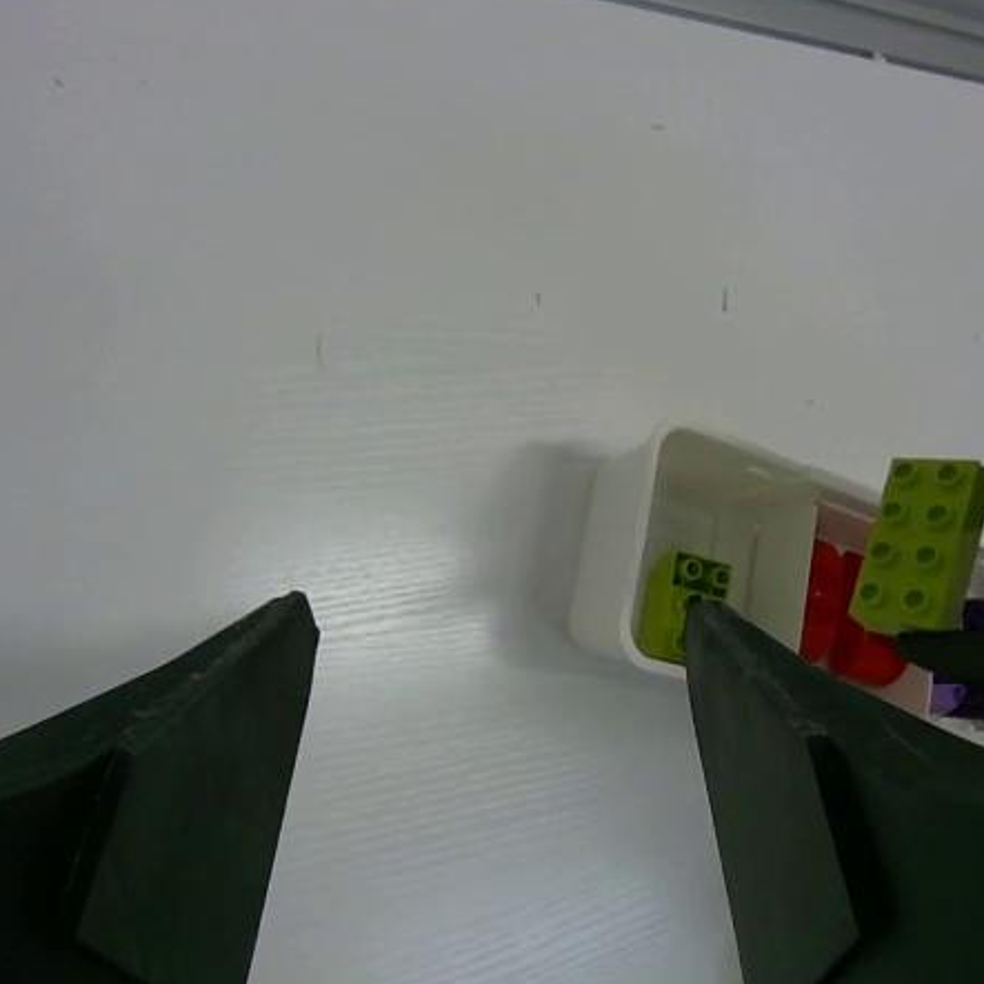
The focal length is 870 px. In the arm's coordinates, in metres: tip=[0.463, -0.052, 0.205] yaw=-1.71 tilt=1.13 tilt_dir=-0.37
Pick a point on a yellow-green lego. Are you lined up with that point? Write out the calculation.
Yellow-green lego: pixel (922, 545)
Going straight down, the gripper lands at: (285, 654)
Gap right in the image ≈ 0.191 m
Gap up in the image ≈ 0.034 m
Image right, in the arm's axes = (cos(yaw), sin(yaw)) = (cos(-1.71), sin(-1.71)) = (-0.139, -0.990)
Image up, in the arm's axes = (-sin(yaw), cos(yaw)) = (0.990, -0.139)
Move = gap right · image right + gap up · image up = 0.191 · (-0.139, -0.990) + 0.034 · (0.990, -0.139) = (0.007, -0.194) m
Goal = tip + move = (0.463, -0.052) + (0.007, -0.194) = (0.470, -0.246) m
Length of the move = √(0.007² + (-0.194)²) = 0.194 m
Lined up (within 0.02 m)? 0.194 ≥ 0.02, so no
